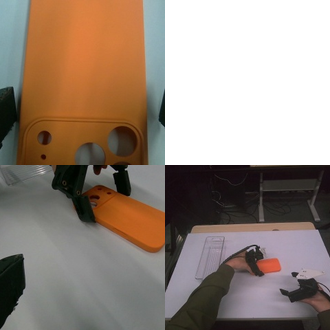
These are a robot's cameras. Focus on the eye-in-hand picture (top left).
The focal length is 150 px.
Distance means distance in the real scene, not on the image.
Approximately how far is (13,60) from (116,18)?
0.074m

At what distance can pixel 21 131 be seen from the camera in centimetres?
7.6

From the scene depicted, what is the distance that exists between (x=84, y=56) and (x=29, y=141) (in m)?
0.058

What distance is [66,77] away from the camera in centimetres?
8.9

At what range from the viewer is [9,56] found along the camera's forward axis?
3.94 inches

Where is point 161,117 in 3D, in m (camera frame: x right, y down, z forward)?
(0.044, 0.020, 0.086)

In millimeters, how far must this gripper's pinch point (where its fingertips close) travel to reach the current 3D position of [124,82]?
32

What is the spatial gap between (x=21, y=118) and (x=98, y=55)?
2.25 inches

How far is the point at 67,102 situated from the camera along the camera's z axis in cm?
8.6

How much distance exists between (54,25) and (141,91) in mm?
67

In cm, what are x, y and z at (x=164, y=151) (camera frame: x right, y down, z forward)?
(5.4, 4.5, 10.0)

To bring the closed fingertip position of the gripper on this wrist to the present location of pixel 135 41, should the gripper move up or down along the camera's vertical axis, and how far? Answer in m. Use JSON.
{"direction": "up", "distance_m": 0.033}

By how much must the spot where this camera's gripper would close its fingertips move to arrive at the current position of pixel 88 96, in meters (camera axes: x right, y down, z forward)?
(0.000, 0.001, -0.026)

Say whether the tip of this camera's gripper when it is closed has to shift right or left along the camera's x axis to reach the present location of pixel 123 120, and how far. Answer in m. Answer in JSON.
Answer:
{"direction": "right", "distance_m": 0.020}

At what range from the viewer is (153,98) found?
104 millimetres

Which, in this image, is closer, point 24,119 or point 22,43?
point 24,119

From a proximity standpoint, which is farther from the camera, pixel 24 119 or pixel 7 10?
pixel 7 10

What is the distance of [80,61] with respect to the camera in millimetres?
91

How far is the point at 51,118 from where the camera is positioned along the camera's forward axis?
0.083 metres

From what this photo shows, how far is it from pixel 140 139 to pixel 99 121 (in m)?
0.025

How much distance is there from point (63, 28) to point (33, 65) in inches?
1.16

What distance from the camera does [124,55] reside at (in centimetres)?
9.4

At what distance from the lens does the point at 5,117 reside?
2.85 inches

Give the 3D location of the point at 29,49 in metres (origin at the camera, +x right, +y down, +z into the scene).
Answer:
(-0.033, -0.020, 0.089)

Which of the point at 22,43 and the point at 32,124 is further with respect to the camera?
the point at 22,43
